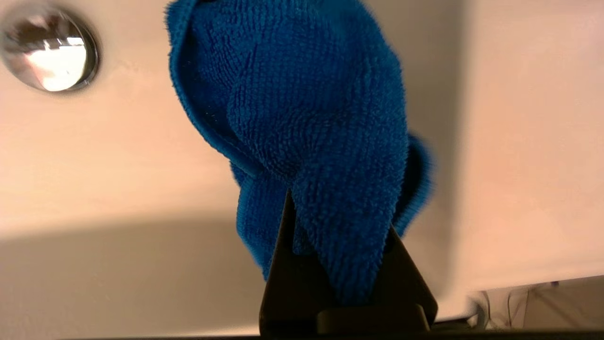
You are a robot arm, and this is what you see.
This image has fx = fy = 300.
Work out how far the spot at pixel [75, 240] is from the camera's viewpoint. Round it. It's roughly 0.28 meters from the lens.
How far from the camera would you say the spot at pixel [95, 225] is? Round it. 0.28 meters, roughly.
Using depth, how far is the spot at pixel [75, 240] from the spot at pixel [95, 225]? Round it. Approximately 0.02 meters.
